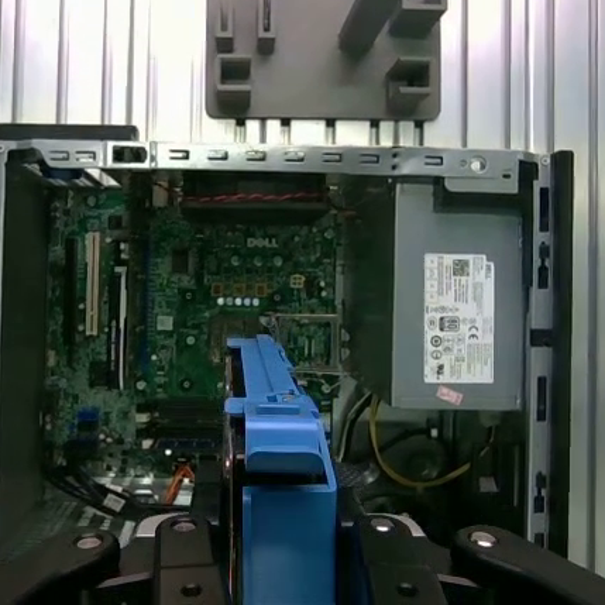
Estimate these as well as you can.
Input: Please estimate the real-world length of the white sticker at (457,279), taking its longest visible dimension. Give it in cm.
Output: ~7.7 centimeters
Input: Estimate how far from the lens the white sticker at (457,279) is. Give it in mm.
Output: ~338 millimeters
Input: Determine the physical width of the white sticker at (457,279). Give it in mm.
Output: ~41 millimeters
